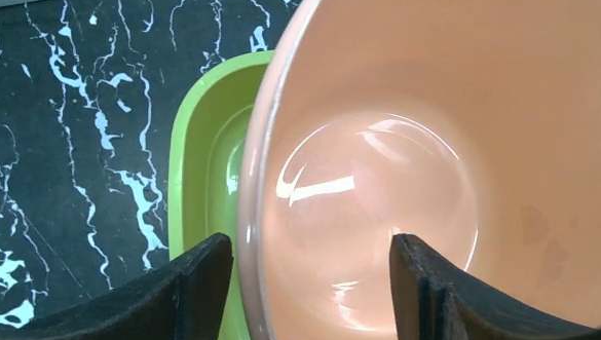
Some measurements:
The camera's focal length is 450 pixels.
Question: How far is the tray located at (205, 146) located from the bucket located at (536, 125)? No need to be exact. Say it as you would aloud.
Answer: two hundred one millimetres

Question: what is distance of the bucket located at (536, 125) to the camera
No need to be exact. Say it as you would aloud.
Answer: two hundred eighteen millimetres

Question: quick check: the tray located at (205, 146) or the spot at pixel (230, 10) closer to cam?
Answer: the tray located at (205, 146)

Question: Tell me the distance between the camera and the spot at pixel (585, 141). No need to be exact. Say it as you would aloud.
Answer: two hundred eleven millimetres

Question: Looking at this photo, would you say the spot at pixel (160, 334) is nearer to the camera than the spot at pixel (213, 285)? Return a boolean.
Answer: true

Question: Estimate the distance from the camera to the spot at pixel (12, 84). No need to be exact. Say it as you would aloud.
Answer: three hundred thirty-four millimetres

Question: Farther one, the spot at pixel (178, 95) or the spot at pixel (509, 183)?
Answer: the spot at pixel (178, 95)

